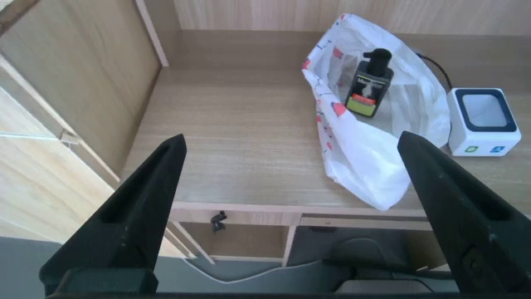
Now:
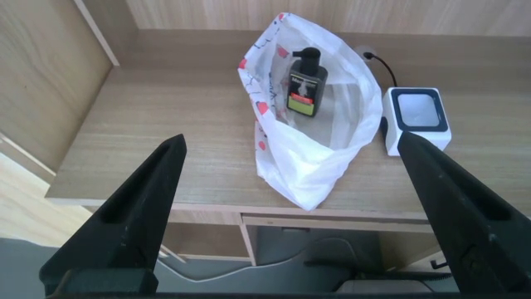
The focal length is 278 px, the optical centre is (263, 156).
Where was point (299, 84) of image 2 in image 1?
[364, 85]
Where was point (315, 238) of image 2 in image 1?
[343, 238]
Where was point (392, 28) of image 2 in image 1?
[437, 29]
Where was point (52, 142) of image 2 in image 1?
[114, 143]
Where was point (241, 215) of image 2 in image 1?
[302, 216]
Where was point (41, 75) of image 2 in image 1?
[108, 76]
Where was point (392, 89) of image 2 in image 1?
[456, 89]
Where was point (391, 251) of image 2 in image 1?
[421, 250]
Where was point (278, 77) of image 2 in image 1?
[334, 78]
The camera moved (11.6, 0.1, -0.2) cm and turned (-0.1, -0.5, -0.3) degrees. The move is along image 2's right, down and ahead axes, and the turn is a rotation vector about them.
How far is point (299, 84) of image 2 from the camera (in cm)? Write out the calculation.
Same point in image 1: (364, 85)
Lens distortion: small
Corrected for the turn = (364, 85) rotated by (0.1, 0.5, 0.3) degrees = (367, 85)
Parallax in x = 367 - 299 = 68 px
Pixels from centre = 367 - 263 = 104 px
Depth = (focal length * move right - pixels from centre * move ahead) / parallax = (278 * 11.6 - 104 * (-0.2)) / 68 = (3224.8 - (-20.8)) / 68 = 3245.6 / 68 = 47.7 cm
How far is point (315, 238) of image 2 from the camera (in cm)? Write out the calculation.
Same point in image 1: (343, 238)
Lens distortion: small
Corrected for the turn = (343, 238) rotated by (0.1, 0.5, 0.3) degrees = (345, 238)
Parallax in x = 345 - 315 = 30 px
Pixels from centre = 345 - 263 = 82 px
Depth = (focal length * move right - pixels from centre * move ahead) / parallax = (278 * 11.6 - 82 * (-0.2)) / 30 = (3224.8 - (-16.4)) / 30 = 3241.2 / 30 = 108.0 cm
